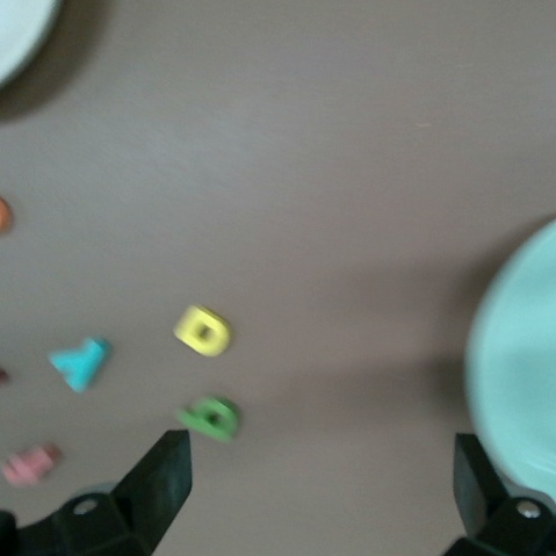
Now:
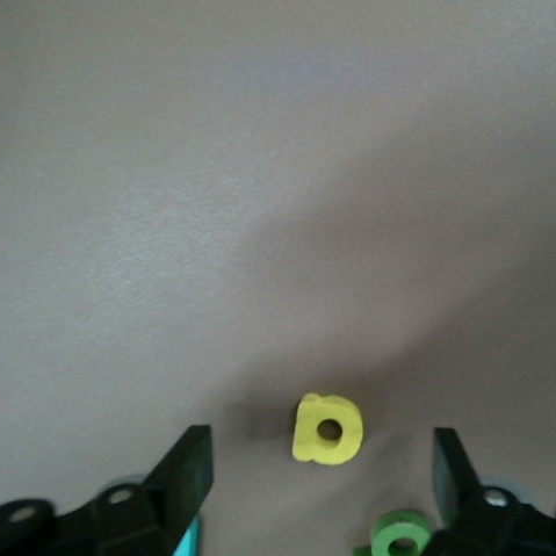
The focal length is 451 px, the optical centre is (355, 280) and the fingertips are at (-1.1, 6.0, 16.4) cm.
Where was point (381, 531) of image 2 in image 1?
[204, 402]
